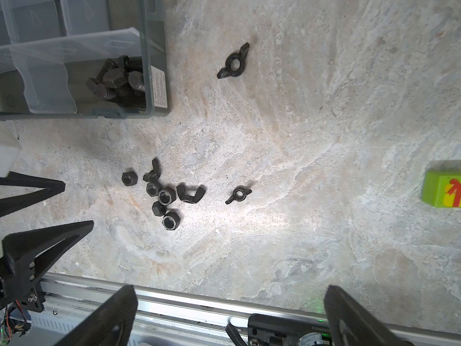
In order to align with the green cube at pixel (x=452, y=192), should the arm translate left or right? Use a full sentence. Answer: The lateral correction needed for the green cube at pixel (x=452, y=192) is to the right.
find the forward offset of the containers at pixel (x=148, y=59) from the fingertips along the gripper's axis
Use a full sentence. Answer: The containers at pixel (x=148, y=59) lie ahead of the gripper tips, along the gripper axis, by 6.0 inches.
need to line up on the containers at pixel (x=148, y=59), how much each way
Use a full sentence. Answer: The in-plane displacement between the gripper axis and the containers at pixel (x=148, y=59) amounts to 3.2 inches left and 4.1 inches up.
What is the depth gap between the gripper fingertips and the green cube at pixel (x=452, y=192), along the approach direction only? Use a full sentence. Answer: Along the gripper's pointing direction, the green cube at pixel (x=452, y=192) lies ahead of the fingertips by 3.6 inches.
